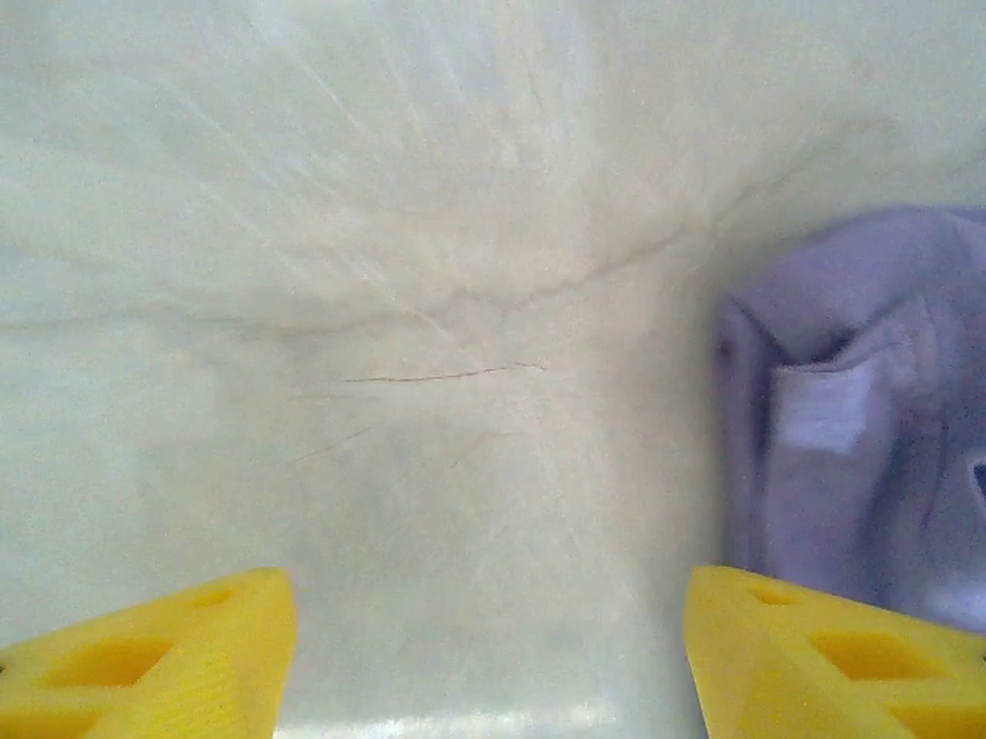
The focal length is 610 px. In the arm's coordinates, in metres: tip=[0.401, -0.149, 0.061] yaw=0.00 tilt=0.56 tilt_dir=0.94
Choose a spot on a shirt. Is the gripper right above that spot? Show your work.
Shirt: at (878, 508)
Where the gripper would land: (420, 531)
Gap right in the picture ≈ 0.116 m
Gap up in the picture ≈ -0.002 m
Picture right, in the arm's axes = (cos(yaw), sin(yaw)) = (cos(0.00), sin(0.00)) = (1.000, 0.000)
Picture up, in the arm's axes = (-sin(yaw), cos(yaw)) = (0.000, 1.000)
Move = gap right × picture right + gap up × picture up = 0.116 × (1.000, 0.000) + (-0.002) × (0.000, 1.000) = (0.116, -0.002) m
New position = tip + move = (0.401, -0.149) + (0.116, -0.002) = (0.517, -0.151) m
Distance to move = √(0.116² + (-0.002)²) = 0.116 m
Lined up (within 0.02 m)? 0.116 ≥ 0.02, so no
